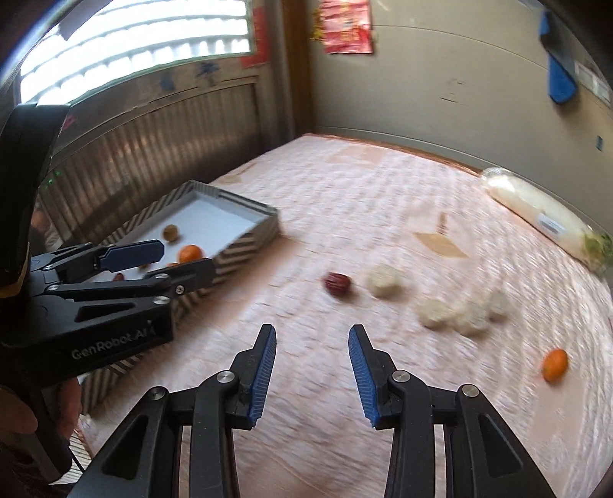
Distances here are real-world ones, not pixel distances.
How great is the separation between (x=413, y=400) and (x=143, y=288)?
0.118 m

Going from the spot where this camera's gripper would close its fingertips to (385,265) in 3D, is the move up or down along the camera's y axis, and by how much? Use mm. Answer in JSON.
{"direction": "up", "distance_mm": 43}

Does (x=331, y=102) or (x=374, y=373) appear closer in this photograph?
(x=374, y=373)

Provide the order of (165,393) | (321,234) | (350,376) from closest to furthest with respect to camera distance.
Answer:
(165,393) → (350,376) → (321,234)

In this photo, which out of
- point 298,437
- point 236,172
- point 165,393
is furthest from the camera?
point 236,172

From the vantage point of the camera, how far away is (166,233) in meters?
0.282

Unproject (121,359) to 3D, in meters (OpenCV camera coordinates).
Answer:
(-0.072, 0.034, 0.065)

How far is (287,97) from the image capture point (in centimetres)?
61.9

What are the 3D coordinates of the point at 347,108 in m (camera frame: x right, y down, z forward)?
(0.135, -0.556, 0.655)

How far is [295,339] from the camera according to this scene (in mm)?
190

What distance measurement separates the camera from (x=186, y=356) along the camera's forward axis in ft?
0.591

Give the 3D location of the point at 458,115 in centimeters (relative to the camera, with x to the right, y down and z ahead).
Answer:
(44.5, -46.4, 47.3)

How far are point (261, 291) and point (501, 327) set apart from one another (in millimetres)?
248

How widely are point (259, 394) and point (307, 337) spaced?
0.384 ft

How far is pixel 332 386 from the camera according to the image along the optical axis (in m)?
0.160

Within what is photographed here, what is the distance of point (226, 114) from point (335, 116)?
394 mm

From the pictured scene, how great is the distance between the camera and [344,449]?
0.126 metres

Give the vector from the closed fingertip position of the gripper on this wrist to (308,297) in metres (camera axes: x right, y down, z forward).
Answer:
(-0.001, -0.013, 0.090)

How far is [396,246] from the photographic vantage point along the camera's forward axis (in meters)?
0.260

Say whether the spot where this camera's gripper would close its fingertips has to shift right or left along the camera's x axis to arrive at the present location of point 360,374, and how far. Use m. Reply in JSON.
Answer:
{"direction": "right", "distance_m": 0.021}

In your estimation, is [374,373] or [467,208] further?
[467,208]

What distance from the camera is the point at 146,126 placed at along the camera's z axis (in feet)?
1.102

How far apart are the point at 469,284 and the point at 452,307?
0.045 meters

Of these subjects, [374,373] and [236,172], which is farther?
[236,172]

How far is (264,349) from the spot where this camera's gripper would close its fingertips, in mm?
39

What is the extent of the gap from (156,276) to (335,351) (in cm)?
14.0

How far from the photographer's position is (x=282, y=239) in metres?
0.279
